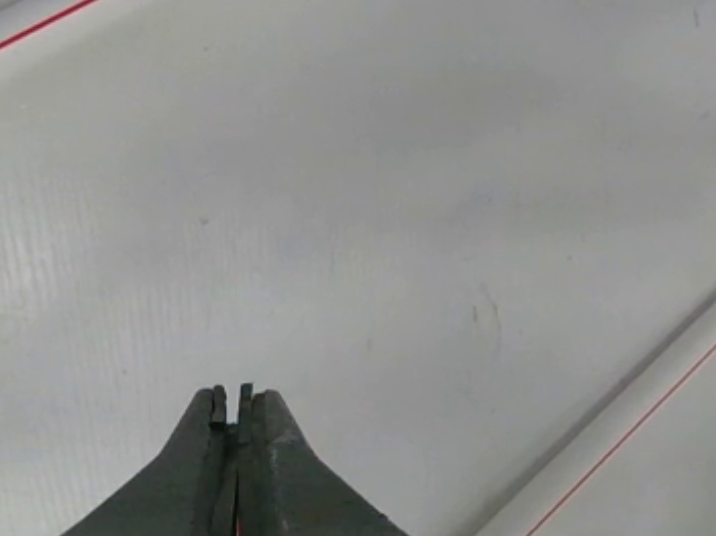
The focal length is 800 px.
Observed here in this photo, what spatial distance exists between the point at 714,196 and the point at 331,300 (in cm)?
32.5

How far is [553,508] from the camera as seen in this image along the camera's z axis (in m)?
0.509

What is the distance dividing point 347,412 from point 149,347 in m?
0.121

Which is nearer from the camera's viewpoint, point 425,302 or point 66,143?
point 66,143

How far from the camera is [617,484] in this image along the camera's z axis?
55.7 centimetres

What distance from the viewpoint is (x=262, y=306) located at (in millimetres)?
406

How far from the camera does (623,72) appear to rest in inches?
21.61

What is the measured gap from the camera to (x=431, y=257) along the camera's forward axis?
0.466 m

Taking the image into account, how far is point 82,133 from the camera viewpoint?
352mm

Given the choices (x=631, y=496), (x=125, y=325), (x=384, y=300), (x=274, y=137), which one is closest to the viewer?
(x=125, y=325)

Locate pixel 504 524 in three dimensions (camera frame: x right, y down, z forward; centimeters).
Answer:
(8.8, 15.6, 49.1)

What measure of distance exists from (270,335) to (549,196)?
0.209 meters

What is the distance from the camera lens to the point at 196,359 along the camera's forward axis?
1.266ft

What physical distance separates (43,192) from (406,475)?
10.06 inches

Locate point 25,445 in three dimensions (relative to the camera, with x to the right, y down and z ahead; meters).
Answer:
(-0.149, 0.080, 0.340)

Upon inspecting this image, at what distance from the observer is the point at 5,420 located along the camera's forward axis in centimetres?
33.5

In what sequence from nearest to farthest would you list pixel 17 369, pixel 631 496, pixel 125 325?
pixel 17 369, pixel 125 325, pixel 631 496

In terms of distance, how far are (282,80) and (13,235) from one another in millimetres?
156

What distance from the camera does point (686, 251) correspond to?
1.939 feet

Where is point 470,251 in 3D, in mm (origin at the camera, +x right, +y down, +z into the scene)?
(64, -9, 482)

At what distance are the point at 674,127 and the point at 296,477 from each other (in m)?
0.542

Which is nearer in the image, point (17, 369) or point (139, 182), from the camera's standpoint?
point (17, 369)

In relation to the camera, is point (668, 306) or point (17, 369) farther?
point (668, 306)
